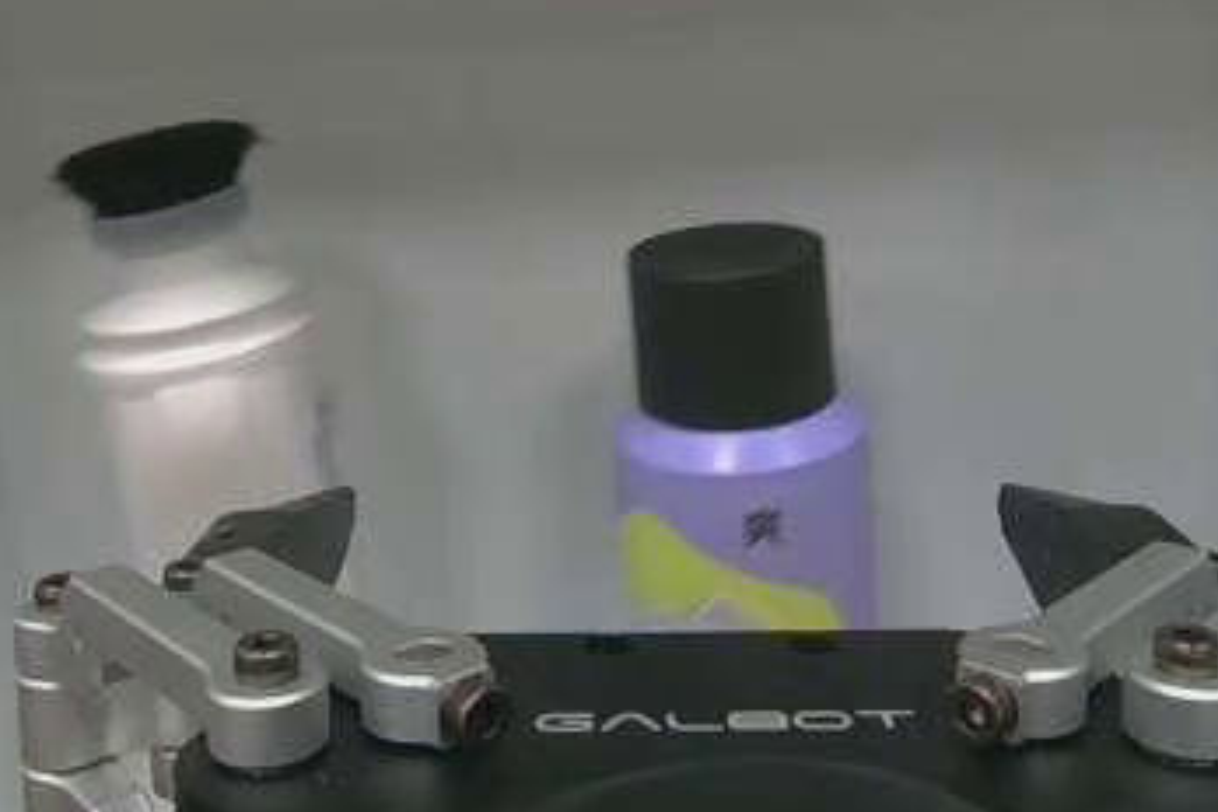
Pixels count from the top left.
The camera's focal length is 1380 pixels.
the black cap at (729, 299) real width: 1.2 in.
